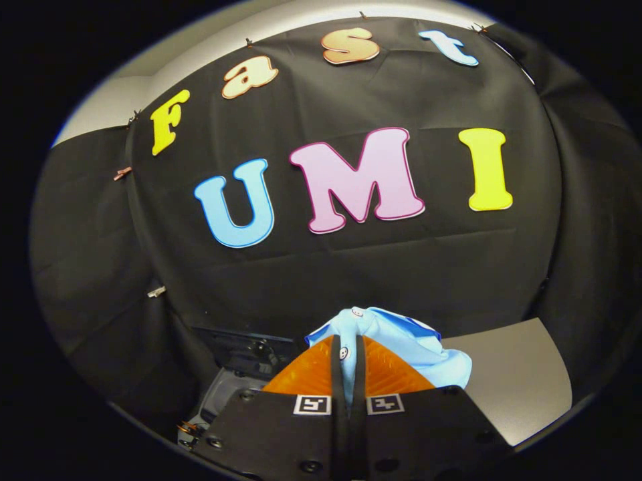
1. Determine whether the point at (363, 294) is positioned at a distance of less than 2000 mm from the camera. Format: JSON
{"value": true}
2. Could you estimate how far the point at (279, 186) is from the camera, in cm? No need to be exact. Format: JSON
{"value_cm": 65}
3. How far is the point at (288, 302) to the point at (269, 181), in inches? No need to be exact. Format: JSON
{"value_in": 20}
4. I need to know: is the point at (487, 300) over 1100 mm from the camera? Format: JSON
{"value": false}
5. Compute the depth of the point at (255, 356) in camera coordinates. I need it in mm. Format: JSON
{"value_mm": 437}
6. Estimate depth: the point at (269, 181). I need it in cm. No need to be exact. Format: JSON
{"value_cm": 65}
